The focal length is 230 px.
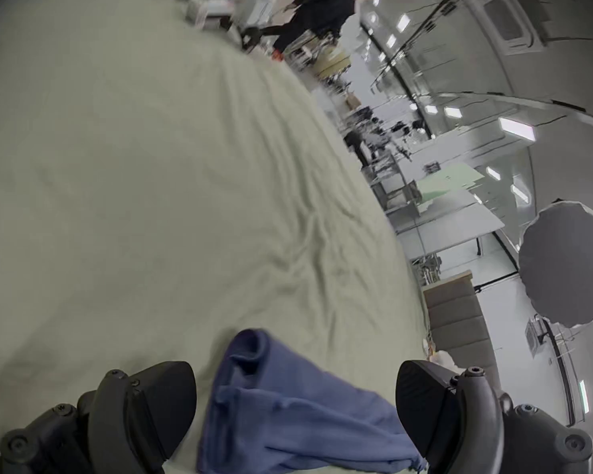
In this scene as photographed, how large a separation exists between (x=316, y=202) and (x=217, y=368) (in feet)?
0.994

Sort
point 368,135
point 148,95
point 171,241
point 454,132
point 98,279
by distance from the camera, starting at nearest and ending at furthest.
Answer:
point 98,279, point 171,241, point 148,95, point 368,135, point 454,132

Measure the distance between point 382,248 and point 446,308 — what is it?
34.35 inches

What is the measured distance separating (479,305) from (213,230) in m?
1.470

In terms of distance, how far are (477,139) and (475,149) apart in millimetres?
285

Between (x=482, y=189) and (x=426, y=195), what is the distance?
449.7cm

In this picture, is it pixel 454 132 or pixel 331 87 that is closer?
pixel 454 132

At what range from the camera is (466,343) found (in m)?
0.899

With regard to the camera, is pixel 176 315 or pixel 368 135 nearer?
pixel 176 315

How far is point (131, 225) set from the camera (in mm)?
121

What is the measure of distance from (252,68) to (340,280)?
0.500 m

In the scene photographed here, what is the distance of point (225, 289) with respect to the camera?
0.164m

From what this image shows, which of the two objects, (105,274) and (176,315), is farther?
(176,315)

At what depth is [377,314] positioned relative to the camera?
426 mm

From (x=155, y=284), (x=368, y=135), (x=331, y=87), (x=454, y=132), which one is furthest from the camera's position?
(x=331, y=87)

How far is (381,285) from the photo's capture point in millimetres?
526

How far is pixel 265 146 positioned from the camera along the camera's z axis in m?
0.314

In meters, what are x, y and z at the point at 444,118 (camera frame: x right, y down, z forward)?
(4.618, -3.867, 5.586)

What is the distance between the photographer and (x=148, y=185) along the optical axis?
0.465 ft

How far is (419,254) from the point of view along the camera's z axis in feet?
9.387

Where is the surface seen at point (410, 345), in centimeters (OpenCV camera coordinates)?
(36.6, 34.0, 60.3)

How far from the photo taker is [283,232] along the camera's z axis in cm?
26.1

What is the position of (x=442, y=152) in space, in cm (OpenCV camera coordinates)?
(379.9, -230.0, 491.1)
